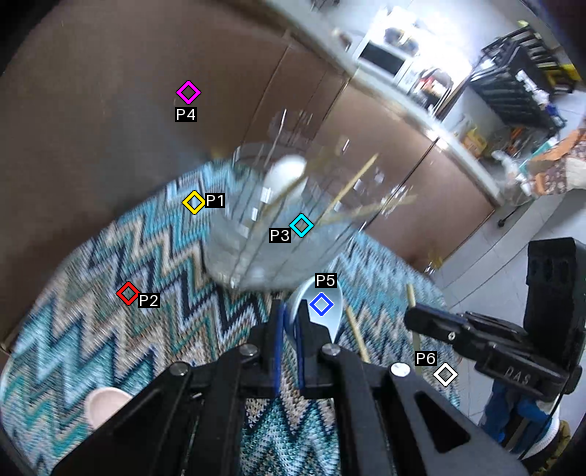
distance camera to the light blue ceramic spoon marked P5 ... 0.130 m
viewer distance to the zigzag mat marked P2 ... 0.174 m
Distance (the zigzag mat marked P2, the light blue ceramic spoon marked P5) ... 0.180 m
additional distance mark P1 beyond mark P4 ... 0.085 m
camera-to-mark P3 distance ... 0.183 m
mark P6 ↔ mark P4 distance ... 0.574 m
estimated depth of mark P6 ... 0.274 m
